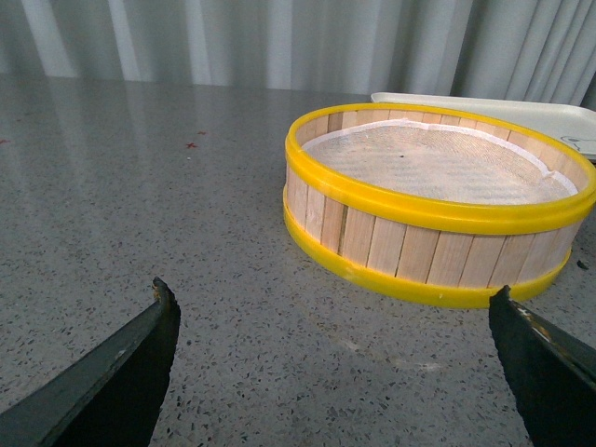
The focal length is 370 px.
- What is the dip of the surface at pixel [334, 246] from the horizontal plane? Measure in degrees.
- 88 deg.
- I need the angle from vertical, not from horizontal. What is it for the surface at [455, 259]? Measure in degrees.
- 0 deg.
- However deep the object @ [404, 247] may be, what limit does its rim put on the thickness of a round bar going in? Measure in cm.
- 21.1cm.
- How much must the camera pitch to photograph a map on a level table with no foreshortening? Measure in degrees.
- 59 deg.
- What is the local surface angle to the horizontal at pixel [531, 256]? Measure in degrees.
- 89 deg.
